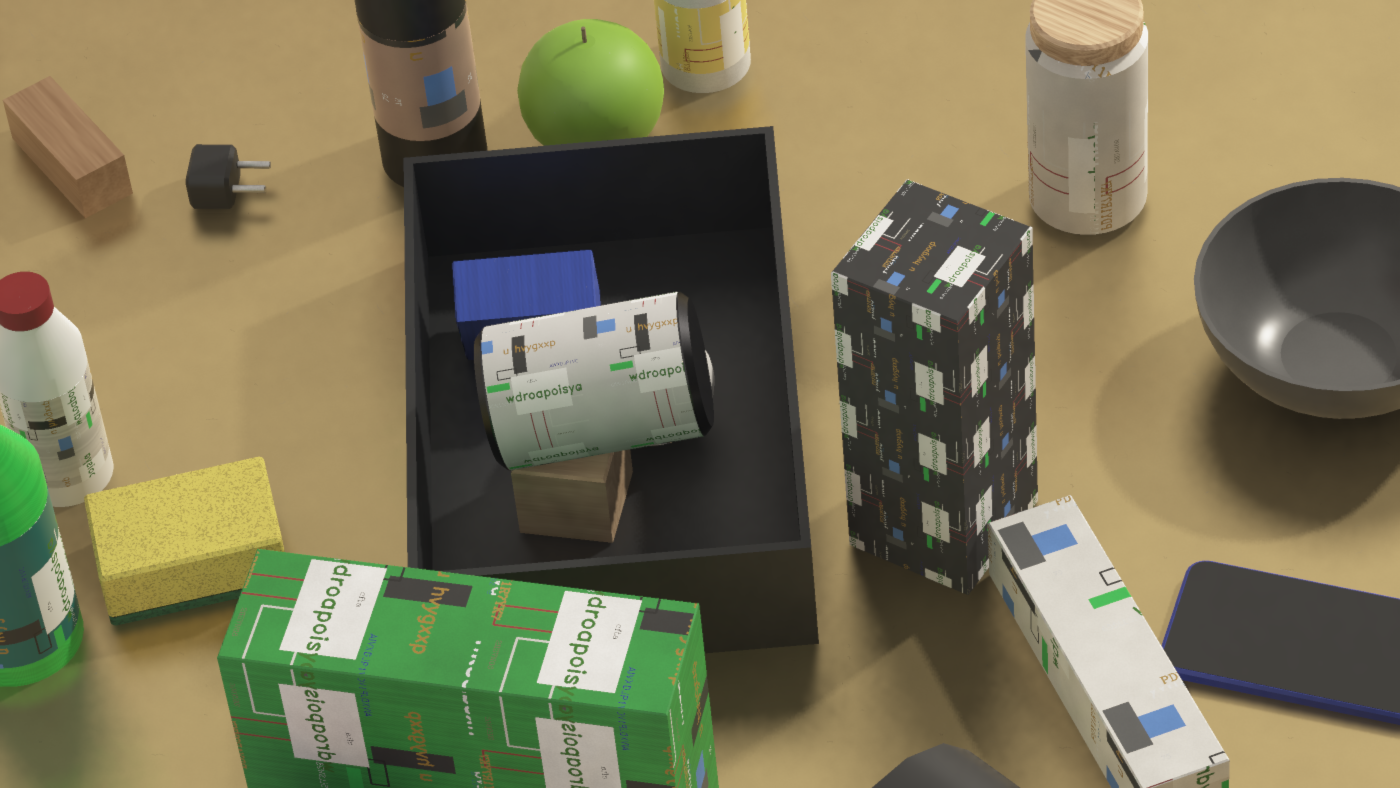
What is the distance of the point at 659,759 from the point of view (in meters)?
2.048

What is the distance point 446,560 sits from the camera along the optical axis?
2305mm

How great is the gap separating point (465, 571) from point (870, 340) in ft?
0.760

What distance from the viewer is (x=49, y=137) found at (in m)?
2.501

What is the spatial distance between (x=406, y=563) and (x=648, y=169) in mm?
265

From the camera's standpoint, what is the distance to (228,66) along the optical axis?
8.447ft

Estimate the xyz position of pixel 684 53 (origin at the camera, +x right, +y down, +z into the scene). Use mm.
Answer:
(-9, -192, 2512)

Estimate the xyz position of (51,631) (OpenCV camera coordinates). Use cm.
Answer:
(-32.8, 12.0, 225.6)

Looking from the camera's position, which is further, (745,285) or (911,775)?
(745,285)

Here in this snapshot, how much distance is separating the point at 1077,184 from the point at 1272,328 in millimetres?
131

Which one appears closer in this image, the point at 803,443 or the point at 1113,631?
the point at 1113,631

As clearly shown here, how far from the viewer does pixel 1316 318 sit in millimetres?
2376

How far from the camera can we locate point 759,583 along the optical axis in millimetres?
2217

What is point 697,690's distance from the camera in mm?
2086

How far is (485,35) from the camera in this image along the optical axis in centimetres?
257.7

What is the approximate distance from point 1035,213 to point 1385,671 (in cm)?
37.3

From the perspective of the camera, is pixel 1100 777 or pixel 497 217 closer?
pixel 1100 777
